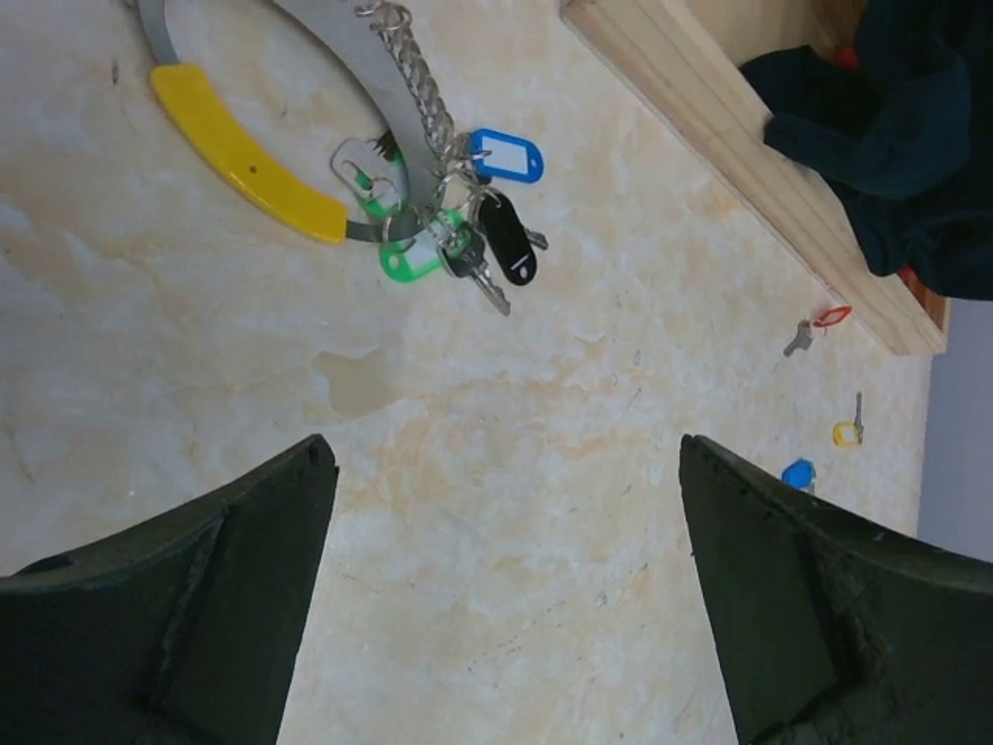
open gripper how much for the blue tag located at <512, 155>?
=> 0.9 inches
